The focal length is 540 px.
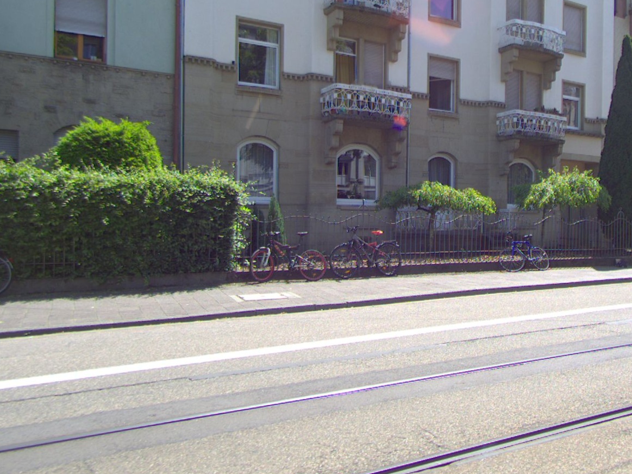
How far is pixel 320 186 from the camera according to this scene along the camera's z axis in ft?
58.7

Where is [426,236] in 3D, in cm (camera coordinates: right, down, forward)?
(362, -1, 1713)

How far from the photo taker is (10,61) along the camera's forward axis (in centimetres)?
1451

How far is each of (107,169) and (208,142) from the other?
6719mm

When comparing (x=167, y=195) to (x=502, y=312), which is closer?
(x=502, y=312)

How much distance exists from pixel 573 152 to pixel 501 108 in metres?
5.07

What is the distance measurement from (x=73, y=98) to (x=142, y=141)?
16.3 feet

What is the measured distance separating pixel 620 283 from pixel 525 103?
1258 cm

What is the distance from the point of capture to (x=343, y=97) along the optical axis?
18693mm

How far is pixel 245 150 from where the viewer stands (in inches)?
708

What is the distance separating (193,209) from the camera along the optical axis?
10670 millimetres

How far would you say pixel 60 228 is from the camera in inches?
385

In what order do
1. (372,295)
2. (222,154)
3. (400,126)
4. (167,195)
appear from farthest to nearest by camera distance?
(400,126) → (222,154) → (167,195) → (372,295)

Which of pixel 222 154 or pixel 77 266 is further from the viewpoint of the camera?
pixel 222 154

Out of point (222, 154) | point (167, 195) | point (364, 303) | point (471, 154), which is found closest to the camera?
point (364, 303)

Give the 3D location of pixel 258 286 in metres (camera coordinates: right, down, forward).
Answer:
(-1.01, 0.86, 9.92)

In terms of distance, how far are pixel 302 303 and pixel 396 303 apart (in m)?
1.53

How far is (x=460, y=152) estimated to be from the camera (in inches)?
819

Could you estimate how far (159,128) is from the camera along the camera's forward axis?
16.1 m

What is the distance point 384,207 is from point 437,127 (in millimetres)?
4075

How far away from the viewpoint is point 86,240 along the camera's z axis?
32.9 feet

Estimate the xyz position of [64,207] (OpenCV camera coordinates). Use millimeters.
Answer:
(-4231, -483, 9554)

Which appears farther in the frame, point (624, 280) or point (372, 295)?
point (624, 280)
